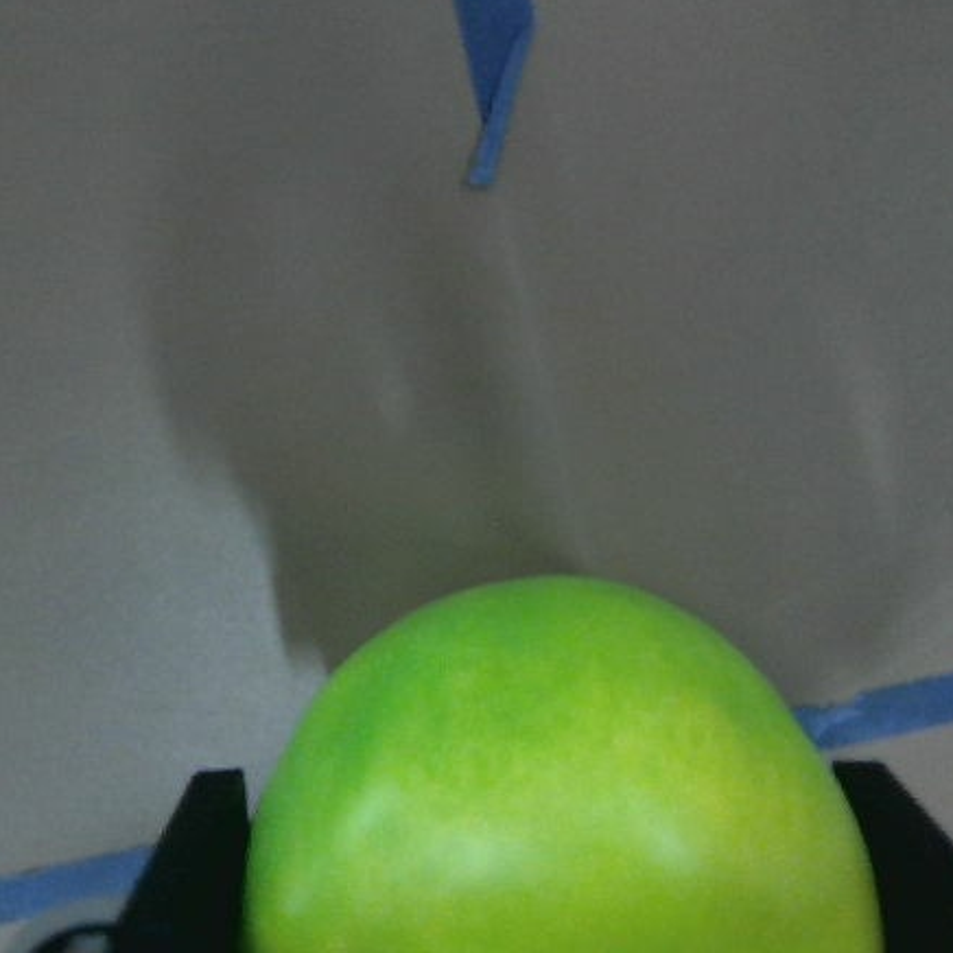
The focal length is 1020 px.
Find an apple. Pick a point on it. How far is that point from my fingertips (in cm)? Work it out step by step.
Where the fingertips would meet: at (531, 794), depth ≈ 16.0 cm
Apple: at (547, 766), depth ≈ 12.7 cm
Ahead = object depth - fingertip depth = 12.7 - 16.0 = -3.3 cm
Right of the fingertips ≈ 0.0 cm
Down from the fingertips ≈ -1.6 cm
Total distance = sqrt(ahead^2 + right^2 + down^2) = sqrt((-3.3)^2 + 0.0^2 + (-1.6)^2) = 3.7 cm
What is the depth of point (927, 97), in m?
0.136
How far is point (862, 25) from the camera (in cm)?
13.3
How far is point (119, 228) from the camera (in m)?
0.143
